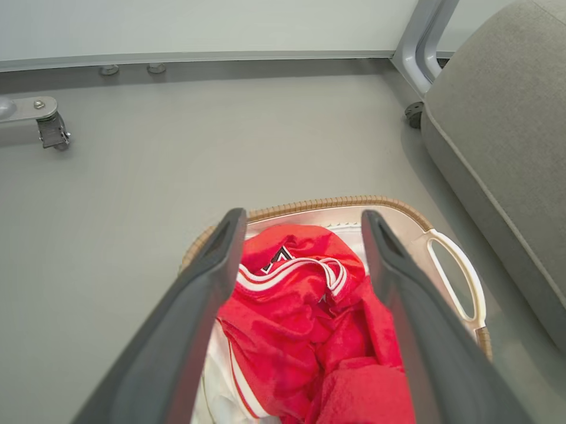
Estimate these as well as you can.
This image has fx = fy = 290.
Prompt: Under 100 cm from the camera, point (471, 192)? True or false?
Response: True.

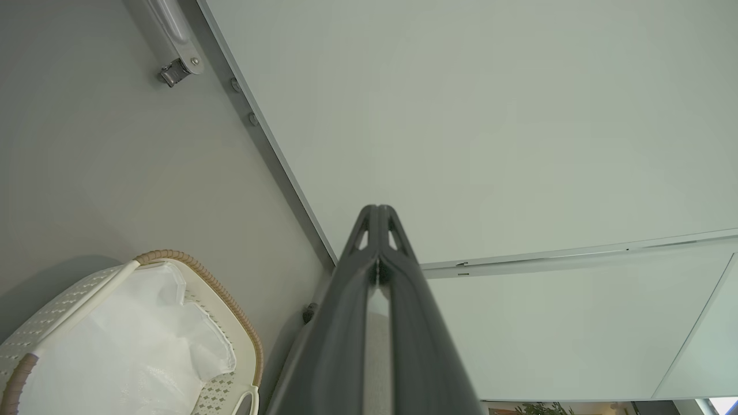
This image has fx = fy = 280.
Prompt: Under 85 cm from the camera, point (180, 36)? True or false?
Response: True.

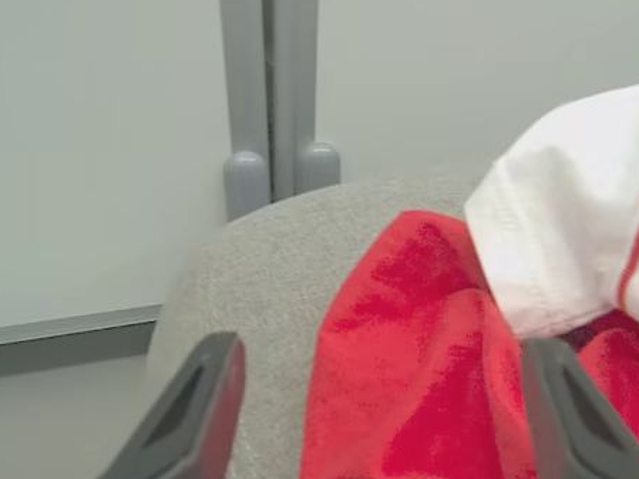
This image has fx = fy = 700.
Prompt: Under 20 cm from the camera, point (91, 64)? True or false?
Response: False.

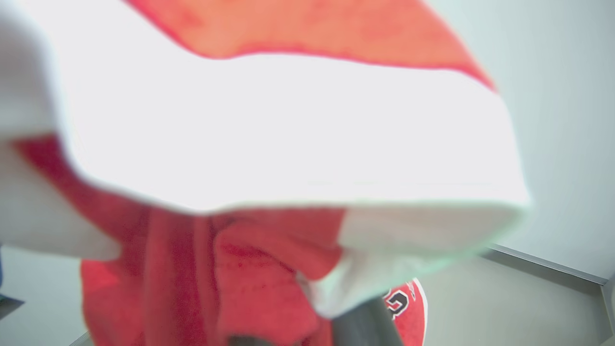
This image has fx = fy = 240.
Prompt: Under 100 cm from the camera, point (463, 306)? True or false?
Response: True.

